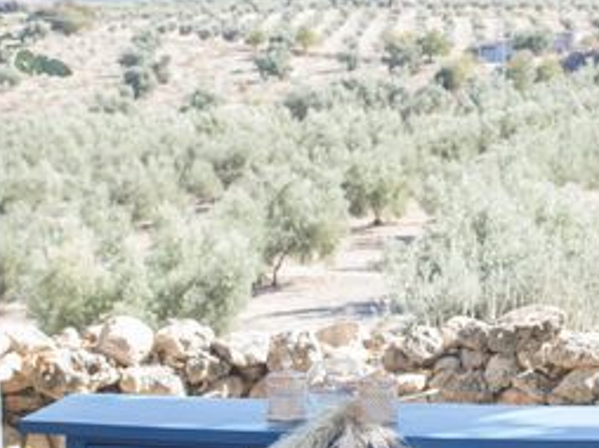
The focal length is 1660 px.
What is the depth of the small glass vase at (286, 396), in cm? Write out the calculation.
Opposite edges: (286, 368), (286, 424)
Actual size ≈ 13.2 cm
Apparent size = 424 − 368 = 56 px
Depth = focal length × actual size ÷ apparent size = 1660 × 13.2 ÷ 56 = 391.3 cm
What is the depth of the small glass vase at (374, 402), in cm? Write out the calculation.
Opposite edges: (382, 371), (382, 425)
Actual size ≈ 12.4 cm
Apparent size = 425 − 371 = 54 px
Depth = focal length × actual size ÷ apparent size = 1660 × 12.4 ÷ 54 = 381.2 cm
